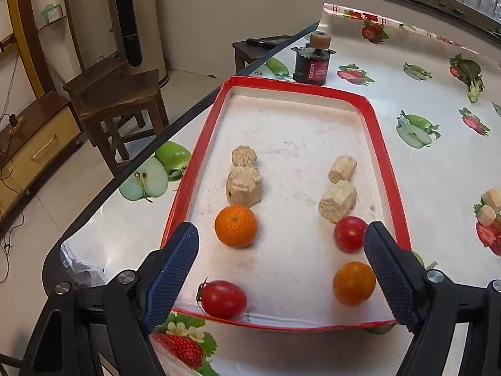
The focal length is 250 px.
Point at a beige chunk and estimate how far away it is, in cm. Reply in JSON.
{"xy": [339, 200], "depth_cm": 22.0}
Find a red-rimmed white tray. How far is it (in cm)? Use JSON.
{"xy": [296, 127], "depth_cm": 32.0}
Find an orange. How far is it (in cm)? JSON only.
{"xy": [355, 279], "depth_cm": 16.6}
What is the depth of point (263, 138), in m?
0.299
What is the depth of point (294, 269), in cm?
19.7
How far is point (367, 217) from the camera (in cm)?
23.9
